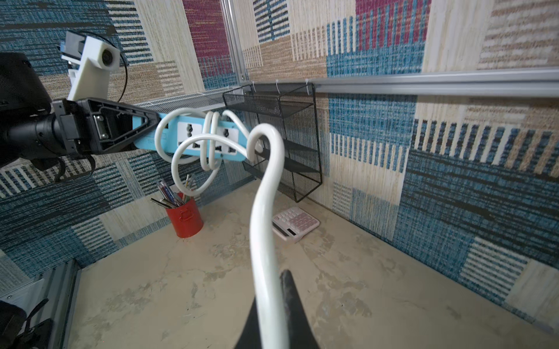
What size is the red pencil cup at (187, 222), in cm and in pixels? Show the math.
Actual span ≈ 10.9 cm
Opposite edges: (180, 206), (193, 235)
Apparent span = √((193 − 180)² + (235 − 206)²) = 32 px
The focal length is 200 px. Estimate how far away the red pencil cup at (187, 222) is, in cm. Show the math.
Depth = focal length × actual span / apparent span = 200 × 10.9 / 32 = 68.1 cm
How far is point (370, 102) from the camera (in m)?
0.46
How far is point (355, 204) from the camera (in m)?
0.60
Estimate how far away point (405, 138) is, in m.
0.43
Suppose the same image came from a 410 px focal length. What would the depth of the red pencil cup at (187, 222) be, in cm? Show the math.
Depth = focal length × actual span / apparent span = 410 × 10.9 / 32 = 139.7 cm
